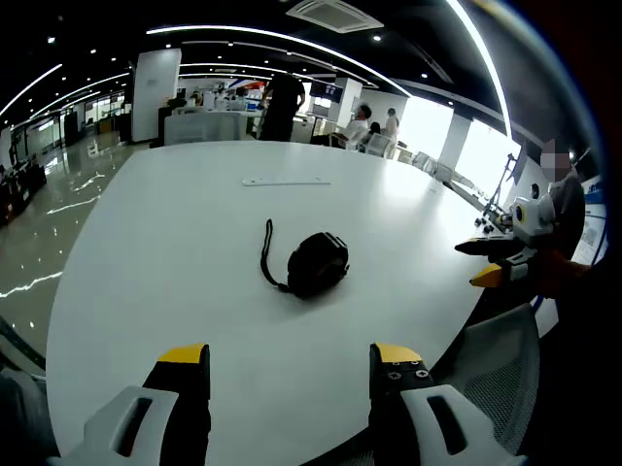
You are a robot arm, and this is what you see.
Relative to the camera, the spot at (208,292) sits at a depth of 26.7cm.
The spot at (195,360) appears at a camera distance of 7.3cm.
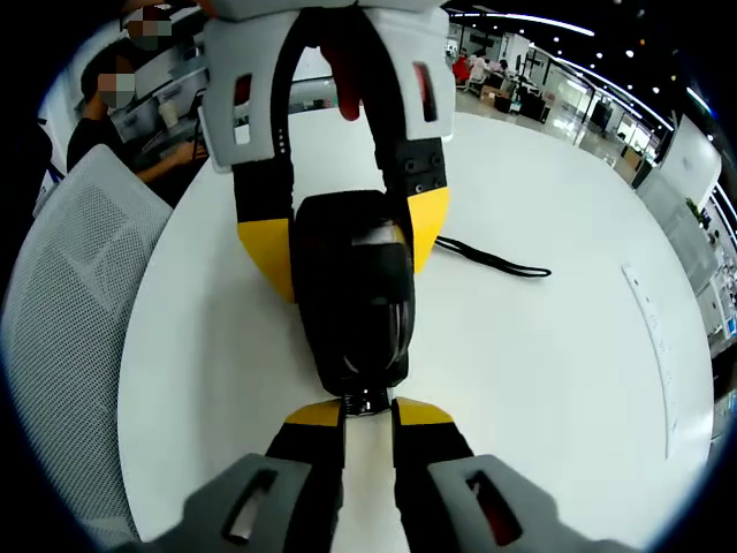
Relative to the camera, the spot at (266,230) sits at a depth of 9.0cm.
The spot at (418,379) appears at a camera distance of 13.7cm.
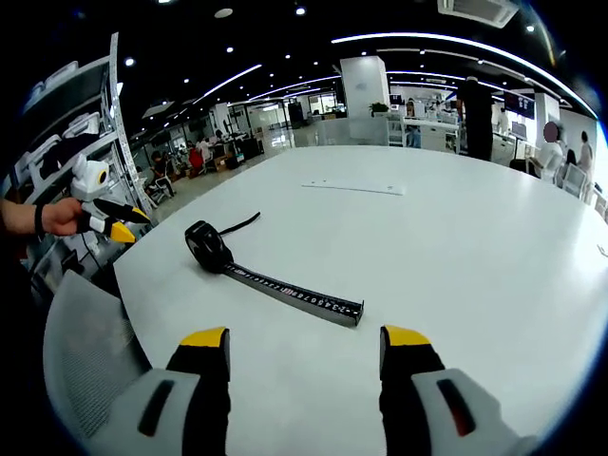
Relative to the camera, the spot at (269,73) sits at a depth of 415.3cm.
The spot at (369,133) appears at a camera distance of 100.5cm.
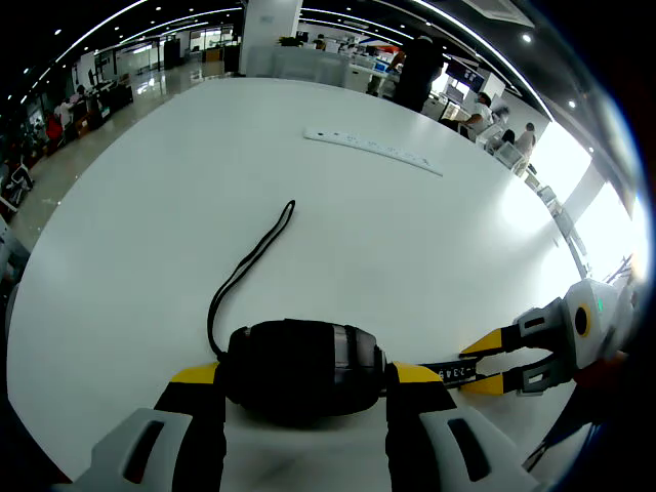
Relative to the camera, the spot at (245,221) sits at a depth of 21.7cm.
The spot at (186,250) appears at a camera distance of 18.8cm.
